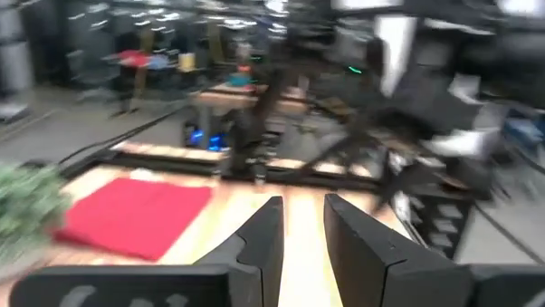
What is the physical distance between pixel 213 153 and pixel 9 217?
0.591 meters

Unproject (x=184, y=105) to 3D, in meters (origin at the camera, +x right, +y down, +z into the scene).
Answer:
(-1.375, -0.744, 4.575)

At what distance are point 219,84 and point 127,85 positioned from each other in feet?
9.425

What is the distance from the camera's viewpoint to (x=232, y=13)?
13.881 feet

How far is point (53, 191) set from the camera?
0.383 m

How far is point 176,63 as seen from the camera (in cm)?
439.6

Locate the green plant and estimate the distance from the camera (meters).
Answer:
(19, 208), 0.346 meters

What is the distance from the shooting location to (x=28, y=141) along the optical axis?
307.7 cm

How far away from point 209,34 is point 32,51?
2.761 meters

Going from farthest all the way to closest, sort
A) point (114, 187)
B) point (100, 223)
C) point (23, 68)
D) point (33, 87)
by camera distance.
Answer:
point (33, 87) → point (23, 68) → point (114, 187) → point (100, 223)

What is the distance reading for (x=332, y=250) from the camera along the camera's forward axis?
3.63 inches

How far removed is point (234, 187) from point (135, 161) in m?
0.279

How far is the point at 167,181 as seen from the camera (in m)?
0.691

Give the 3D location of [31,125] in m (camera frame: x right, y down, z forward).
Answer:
(-2.962, -0.343, 3.587)

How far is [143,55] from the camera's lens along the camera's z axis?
4432 millimetres

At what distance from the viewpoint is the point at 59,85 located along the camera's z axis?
4715 millimetres

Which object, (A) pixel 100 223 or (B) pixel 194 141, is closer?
(A) pixel 100 223

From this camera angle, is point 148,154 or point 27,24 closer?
point 148,154
